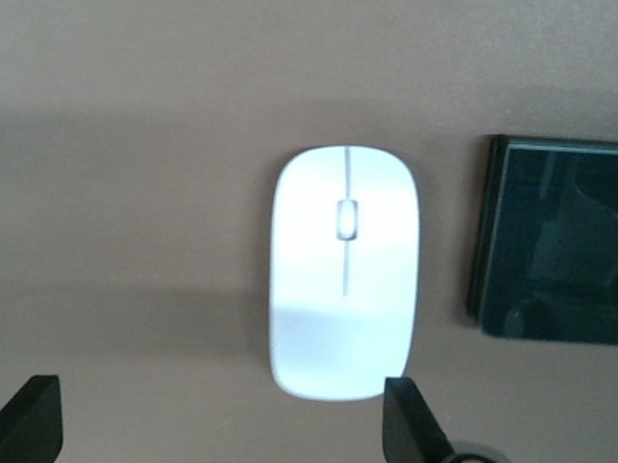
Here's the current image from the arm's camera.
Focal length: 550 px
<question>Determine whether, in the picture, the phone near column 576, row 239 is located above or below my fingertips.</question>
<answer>Above.</answer>
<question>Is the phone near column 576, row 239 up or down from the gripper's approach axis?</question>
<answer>Up.</answer>
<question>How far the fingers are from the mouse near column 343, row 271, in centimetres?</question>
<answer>About 8 cm.</answer>
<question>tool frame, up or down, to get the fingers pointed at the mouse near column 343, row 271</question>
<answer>Up.</answer>
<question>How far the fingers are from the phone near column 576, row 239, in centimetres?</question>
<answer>About 16 cm.</answer>
